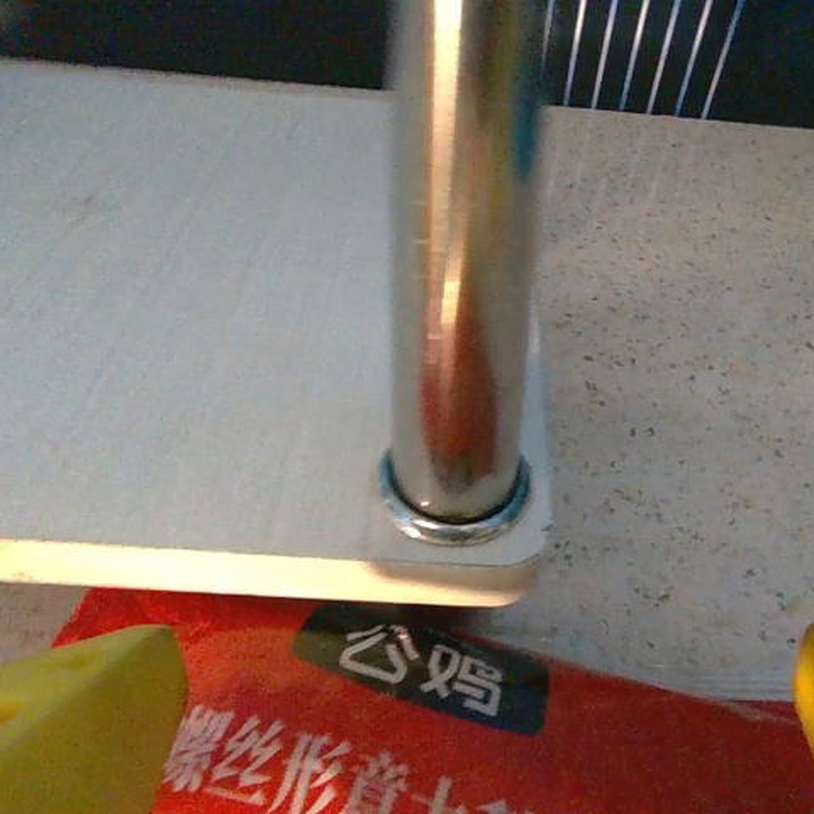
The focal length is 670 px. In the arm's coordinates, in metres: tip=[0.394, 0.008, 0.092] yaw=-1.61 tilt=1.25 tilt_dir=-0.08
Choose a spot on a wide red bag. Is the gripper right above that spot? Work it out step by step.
Wide red bag: pixel (329, 708)
Spot straight below the gripper: (466, 751)
Gap right in the picture ≈ -0.026 m
Gap up in the picture ≈ 0.007 m
Picture right, in the arm's axes = (cos(yaw), sin(yaw)) = (cos(-1.61), sin(-1.61)) = (-0.039, -0.999)
Picture up, in the arm's axes = (-sin(yaw), cos(yaw)) = (0.999, -0.039)
Move = gap right · picture right + gap up · picture up = -0.026 · (-0.039, -0.999) + 0.007 · (0.999, -0.039) = (0.008, 0.026) m
New position = tip + move = (0.394, 0.008) + (0.008, 0.026) = (0.402, 0.034) m
Length of the move = √(0.008² + 0.026²) = 0.027 m
Lined up (within 0.02 m)? 0.027 ≥ 0.02, so no
